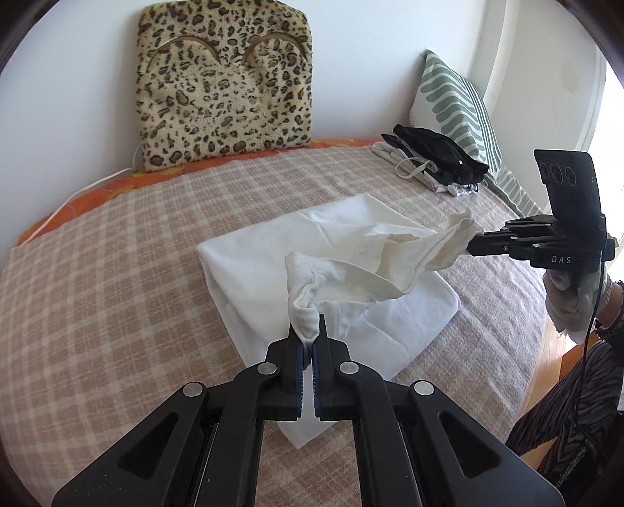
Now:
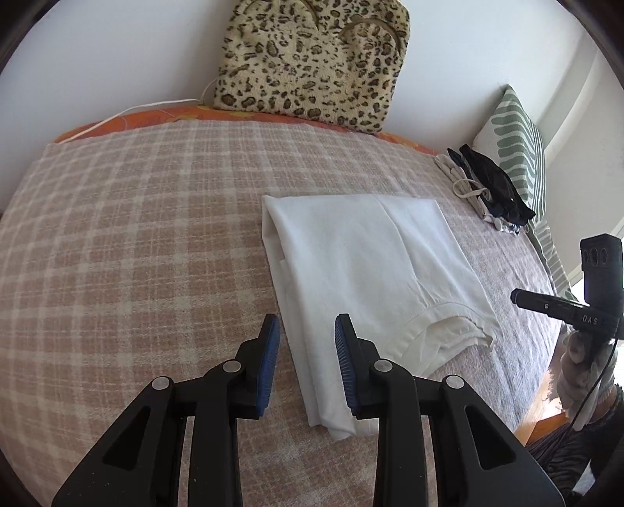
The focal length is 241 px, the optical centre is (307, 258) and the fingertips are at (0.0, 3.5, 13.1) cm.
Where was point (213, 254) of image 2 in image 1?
[172, 320]
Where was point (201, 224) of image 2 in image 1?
[156, 296]
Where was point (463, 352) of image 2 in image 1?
[441, 335]
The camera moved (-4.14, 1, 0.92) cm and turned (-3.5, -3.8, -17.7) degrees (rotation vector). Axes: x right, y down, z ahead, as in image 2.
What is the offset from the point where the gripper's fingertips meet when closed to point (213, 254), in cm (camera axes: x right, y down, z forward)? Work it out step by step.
In image 1: (172, 320)
Lens distortion: too large to triangulate
Depth ≈ 18.8 cm
Right of the camera ≈ -7.8 cm
Down from the camera ≈ -0.4 cm
From the fingertips = (right, down, depth) − fingertips = (-7.8, -0.4, 18.8) − (0.0, 3.5, 13.1) = (-7.8, -3.9, 5.7) cm
Between the fingers? no
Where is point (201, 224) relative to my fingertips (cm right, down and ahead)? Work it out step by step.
In image 1: (156, 296)
Lens distortion: too large to triangulate
Depth ≈ 20.1 cm
Right of the camera ≈ -9.6 cm
Down from the camera ≈ -3.1 cm
From the fingertips = (right, down, depth) − fingertips = (-9.6, -3.1, 20.1) − (0.0, 3.5, 13.1) = (-9.6, -6.6, 7.0) cm
Between the fingers? no
